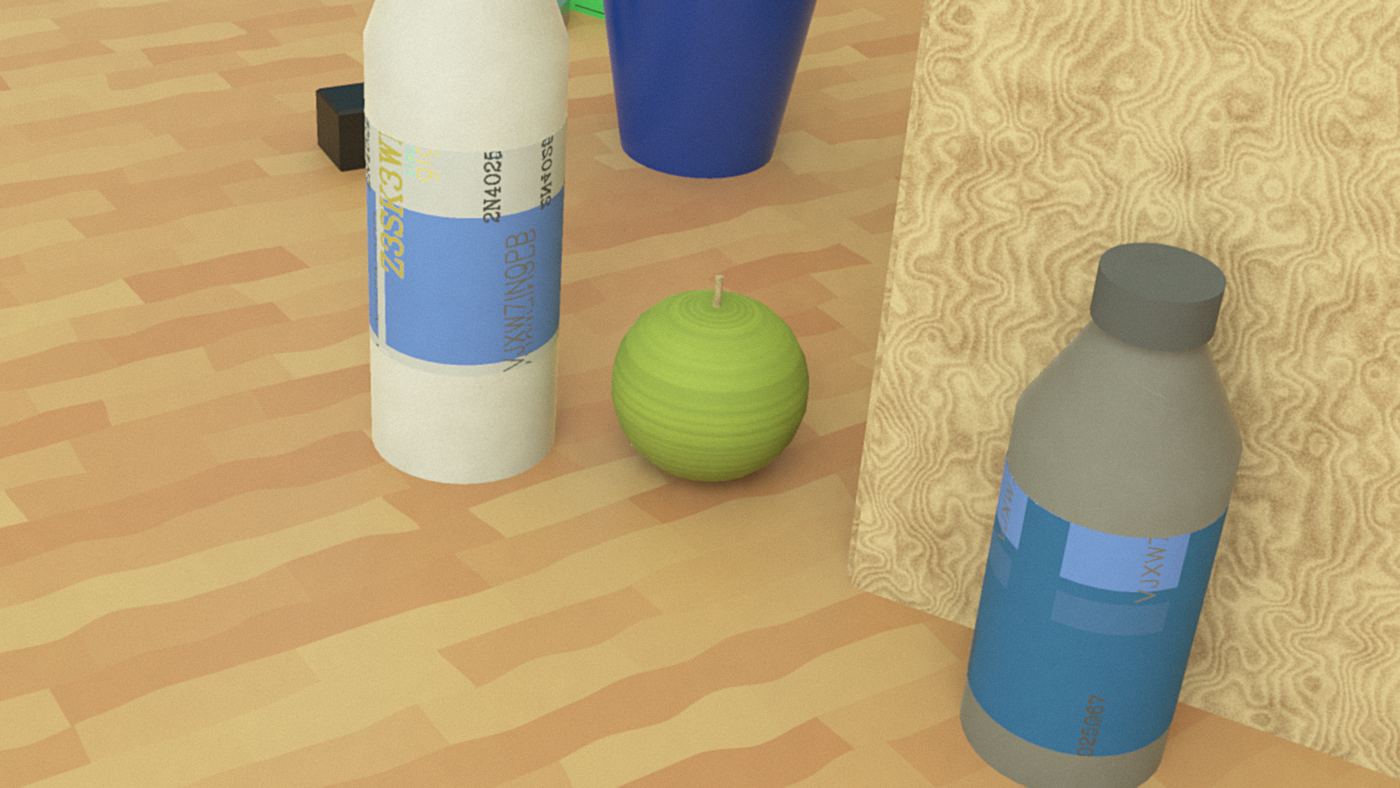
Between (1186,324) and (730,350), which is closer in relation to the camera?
(1186,324)

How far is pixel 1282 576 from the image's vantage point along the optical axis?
516mm

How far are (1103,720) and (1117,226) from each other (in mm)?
126

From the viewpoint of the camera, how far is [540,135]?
1.851 feet

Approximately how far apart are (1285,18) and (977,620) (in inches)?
6.85

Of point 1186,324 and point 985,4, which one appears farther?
point 985,4

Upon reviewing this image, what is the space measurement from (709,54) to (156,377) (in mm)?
259

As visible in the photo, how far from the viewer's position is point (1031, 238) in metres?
0.505

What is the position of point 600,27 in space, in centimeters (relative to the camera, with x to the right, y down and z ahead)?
(-4.9, -18.1, 95.6)

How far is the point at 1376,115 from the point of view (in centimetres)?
45.0

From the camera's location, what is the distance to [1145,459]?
1.508 feet

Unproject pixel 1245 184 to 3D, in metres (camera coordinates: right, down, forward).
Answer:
(0.133, -0.051, 0.472)

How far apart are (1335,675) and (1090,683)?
78 millimetres

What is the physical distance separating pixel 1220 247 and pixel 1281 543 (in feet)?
0.278

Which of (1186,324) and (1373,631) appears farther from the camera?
(1373,631)

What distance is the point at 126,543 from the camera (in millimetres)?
577

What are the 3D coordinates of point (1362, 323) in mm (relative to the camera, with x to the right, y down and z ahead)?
(162, -17, 474)

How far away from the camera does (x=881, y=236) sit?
0.784 metres

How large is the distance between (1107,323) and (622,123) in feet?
1.313

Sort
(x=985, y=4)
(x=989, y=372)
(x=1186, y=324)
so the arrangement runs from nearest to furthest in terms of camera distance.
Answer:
(x=1186, y=324)
(x=985, y=4)
(x=989, y=372)

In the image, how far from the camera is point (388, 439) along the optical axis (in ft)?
2.026

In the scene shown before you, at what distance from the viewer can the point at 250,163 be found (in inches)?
31.49

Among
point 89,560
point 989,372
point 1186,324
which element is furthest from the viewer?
point 89,560
